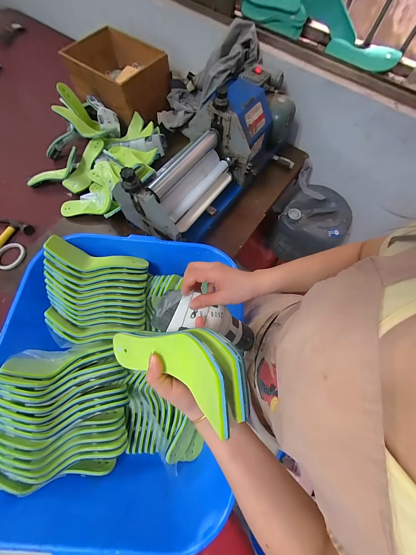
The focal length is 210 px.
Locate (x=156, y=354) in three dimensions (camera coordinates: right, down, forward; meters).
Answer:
(-0.070, 0.105, 0.281)

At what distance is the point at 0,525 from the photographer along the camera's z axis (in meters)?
0.35

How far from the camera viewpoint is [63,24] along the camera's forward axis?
1.13 meters

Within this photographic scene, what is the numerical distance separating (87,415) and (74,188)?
0.72 meters

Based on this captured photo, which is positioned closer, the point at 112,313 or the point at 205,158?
the point at 112,313

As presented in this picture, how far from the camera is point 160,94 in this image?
88.8cm

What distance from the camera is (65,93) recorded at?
71.4 cm

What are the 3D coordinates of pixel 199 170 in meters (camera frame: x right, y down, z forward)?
(-0.025, -0.319, 0.615)

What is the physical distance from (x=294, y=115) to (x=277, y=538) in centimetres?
101.2

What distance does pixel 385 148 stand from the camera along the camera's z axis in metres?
0.75

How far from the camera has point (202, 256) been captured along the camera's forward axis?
54.8cm

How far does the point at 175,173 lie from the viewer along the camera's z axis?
560mm

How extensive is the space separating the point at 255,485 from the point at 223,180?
728mm

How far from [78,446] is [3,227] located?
0.73 metres

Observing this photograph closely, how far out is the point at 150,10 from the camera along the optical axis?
84.7 cm

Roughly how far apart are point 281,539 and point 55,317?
0.56 metres

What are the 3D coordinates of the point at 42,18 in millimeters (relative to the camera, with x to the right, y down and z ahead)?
(-887, -1380, 1123)

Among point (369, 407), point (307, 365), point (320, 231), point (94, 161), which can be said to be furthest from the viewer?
point (320, 231)

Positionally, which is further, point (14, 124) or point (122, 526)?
point (14, 124)

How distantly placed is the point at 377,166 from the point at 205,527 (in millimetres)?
1195

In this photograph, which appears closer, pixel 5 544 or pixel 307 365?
pixel 307 365

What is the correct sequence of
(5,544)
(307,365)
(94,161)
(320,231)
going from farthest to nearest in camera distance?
(320,231) → (94,161) → (5,544) → (307,365)

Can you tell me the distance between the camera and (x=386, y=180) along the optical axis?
83.8 cm
